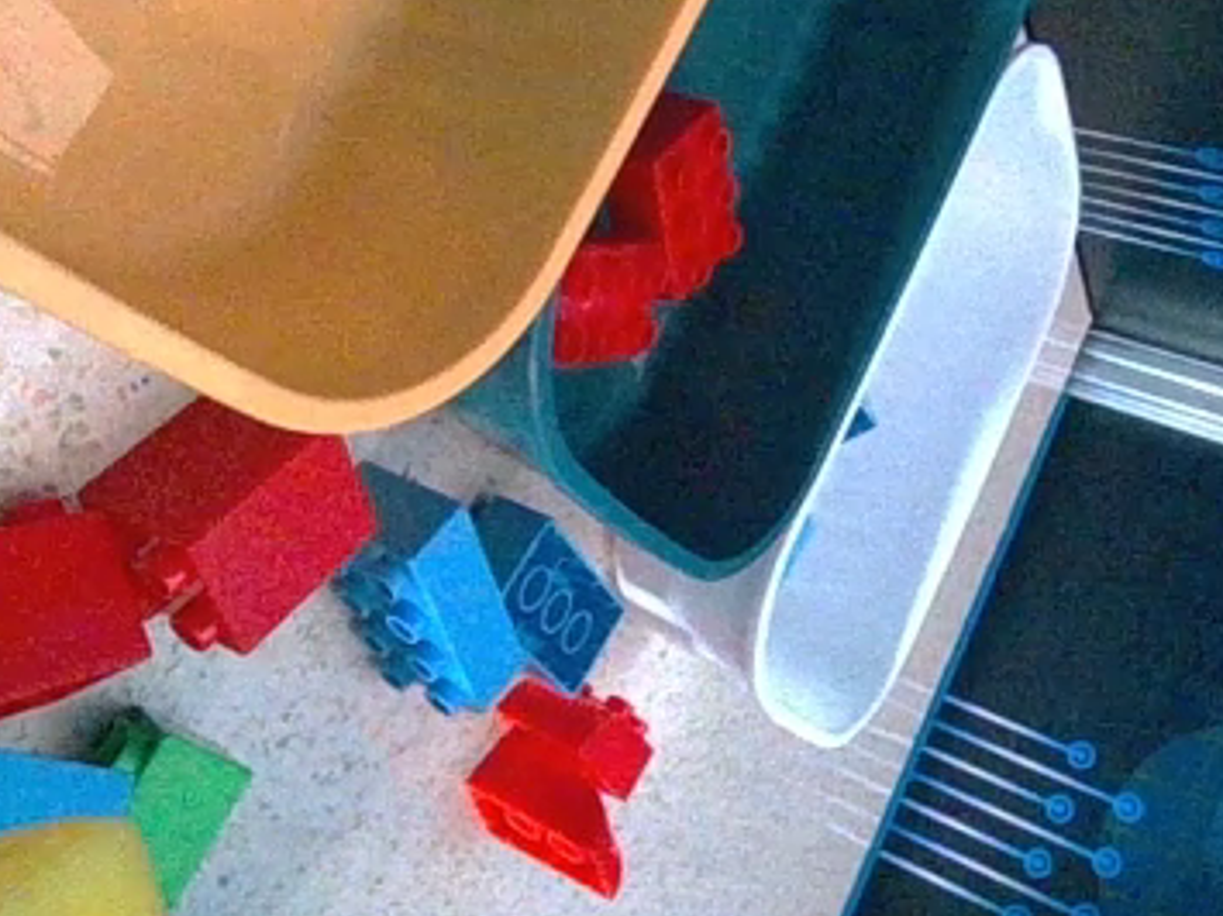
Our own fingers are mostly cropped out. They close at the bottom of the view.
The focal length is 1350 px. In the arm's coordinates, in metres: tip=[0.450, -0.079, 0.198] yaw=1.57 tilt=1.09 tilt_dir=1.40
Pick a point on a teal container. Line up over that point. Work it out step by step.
Teal container: pixel (845, 198)
Going straight down, the gripper lands: left of the image
Error right in the image ≈ 0.285 m
Error up in the image ≈ -0.109 m
Image right, in the arm's axes = (cos(yaw), sin(yaw)) = (cos(1.57), sin(1.57)) = (0.001, 1.000)
Image up, in the arm's axes = (-sin(yaw), cos(yaw)) = (-1.000, 0.001)
Move = error right * image right + error up * image up = 0.285 * (0.001, 1.000) + (-0.109) * (-1.000, 0.001) = (0.109, 0.285) m
Goal = tip + move = (0.450, -0.079) + (0.109, 0.285) = (0.559, 0.206) m
Distance to move = sqrt(0.109^2 + 0.285^2) = 0.305 m
Already lined up (within 0.02 m)? 0.305 >= 0.02, so no
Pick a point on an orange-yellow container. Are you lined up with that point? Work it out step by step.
Orange-yellow container: pixel (363, 163)
Going straight down, the gripper lands: left of the image
Error right in the image ≈ 0.118 m
Error up in the image ≈ -0.030 m
Image right, in the arm's axes = (cos(yaw), sin(yaw)) = (cos(1.57), sin(1.57)) = (0.001, 1.000)
Image up, in the arm's axes = (-sin(yaw), cos(yaw)) = (-1.000, 0.001)
Move = error right * image right + error up * image up = 0.118 * (0.001, 1.000) + (-0.030) * (-1.000, 0.001) = (0.030, 0.118) m
Goal = tip + move = (0.450, -0.079) + (0.030, 0.118) = (0.480, 0.039) m
Distance to move = sqrt(0.030^2 + 0.118^2) = 0.122 m
Lined up (within 0.02 m)? 0.122 >= 0.02, so no
